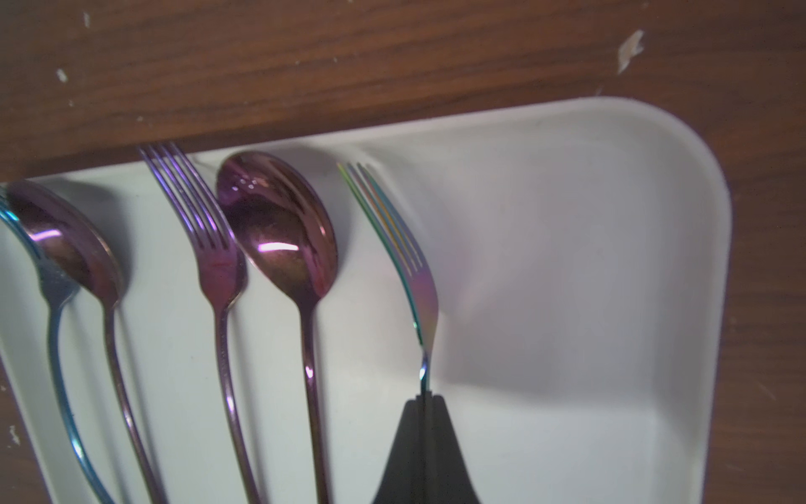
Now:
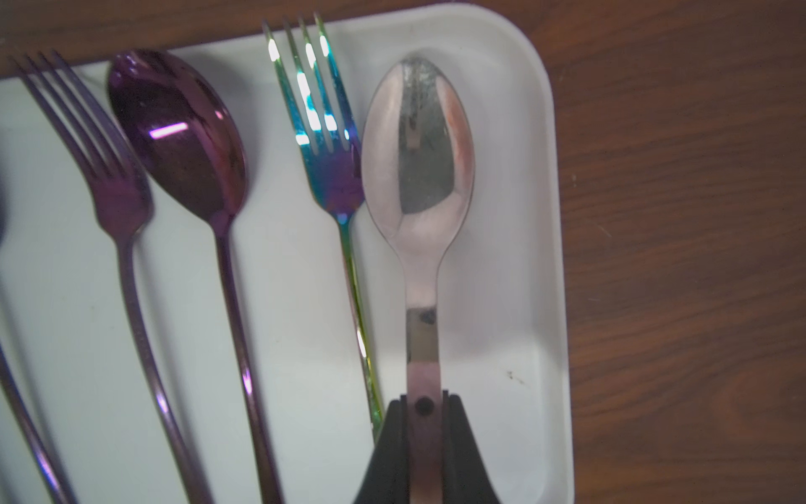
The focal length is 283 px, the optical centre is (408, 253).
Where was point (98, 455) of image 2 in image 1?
[187, 476]
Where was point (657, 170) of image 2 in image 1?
out of view
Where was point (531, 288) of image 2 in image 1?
[648, 437]
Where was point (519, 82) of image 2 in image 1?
[675, 199]
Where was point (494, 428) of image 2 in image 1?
out of view
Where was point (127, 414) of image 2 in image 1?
[212, 450]
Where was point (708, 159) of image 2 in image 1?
out of view
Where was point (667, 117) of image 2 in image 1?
out of view
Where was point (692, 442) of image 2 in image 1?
out of view
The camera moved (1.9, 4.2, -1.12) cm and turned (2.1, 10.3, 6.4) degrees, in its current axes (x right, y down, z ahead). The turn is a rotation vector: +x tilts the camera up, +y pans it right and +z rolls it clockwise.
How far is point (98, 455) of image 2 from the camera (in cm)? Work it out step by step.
Match in image 1: (187, 476)
Lens distortion: small, but non-square pixels can throw off triangulation
Depth by eye ≈ 14.0 cm
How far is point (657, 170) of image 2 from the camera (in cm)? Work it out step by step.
Match in image 1: out of view, so can't triangulate
Depth by eye ≈ 11.6 cm
